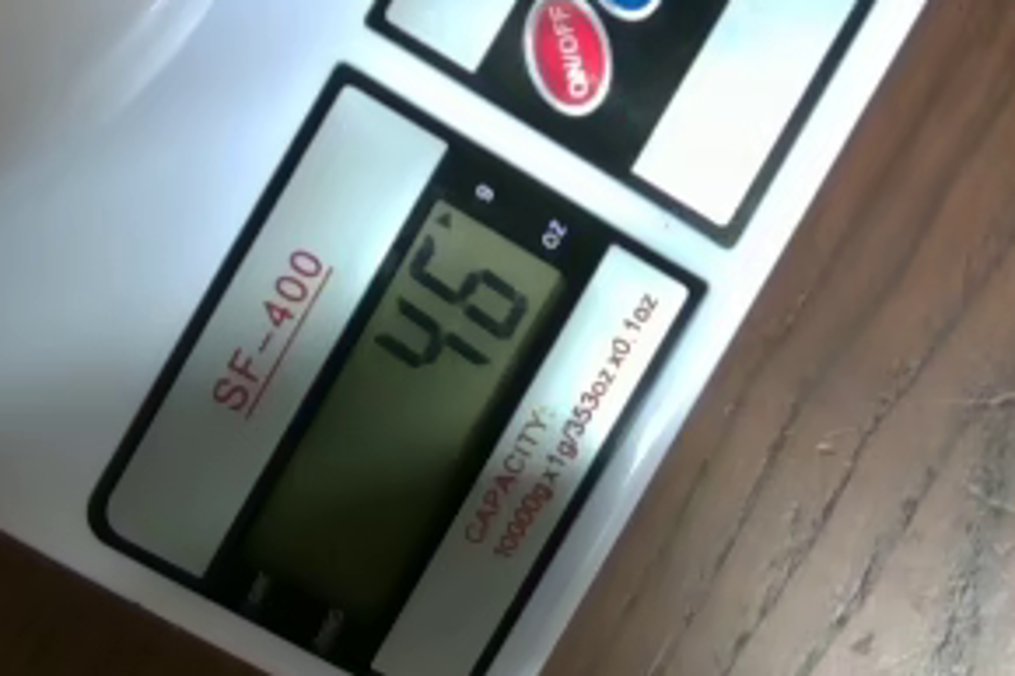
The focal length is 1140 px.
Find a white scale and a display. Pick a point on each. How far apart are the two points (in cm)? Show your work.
White scale: pixel (285, 330), depth ≈ 14.5 cm
Display: pixel (348, 534), depth ≈ 14.8 cm
Gap across the image ≈ 2.7 cm
Depth gap = 14.8 - 14.5 = 0.3 cm
Distance = √(gap across the image² + depth gap²) = √(2.7² + 0.3²) = 2.7 cm
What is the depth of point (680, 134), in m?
0.149
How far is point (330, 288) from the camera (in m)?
0.145
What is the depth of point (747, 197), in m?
0.151
